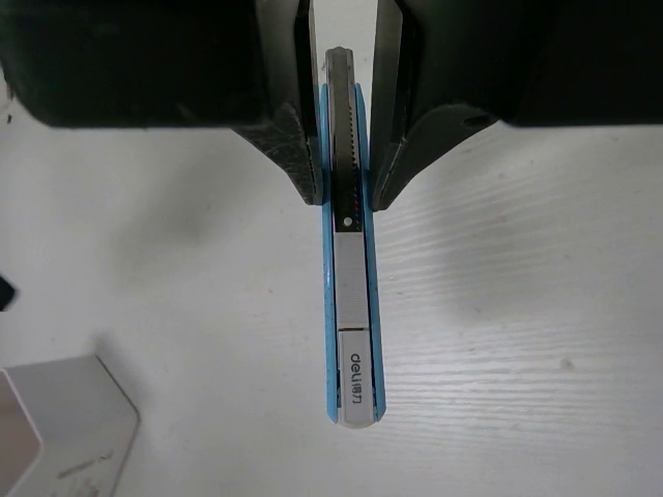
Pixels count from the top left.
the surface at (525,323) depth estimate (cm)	17.6
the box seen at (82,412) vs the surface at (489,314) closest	surface at (489,314)
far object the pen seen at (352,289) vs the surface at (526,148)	surface at (526,148)
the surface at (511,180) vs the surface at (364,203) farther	surface at (511,180)
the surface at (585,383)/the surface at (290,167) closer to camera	surface at (290,167)
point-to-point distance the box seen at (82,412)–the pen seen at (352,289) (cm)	28.3
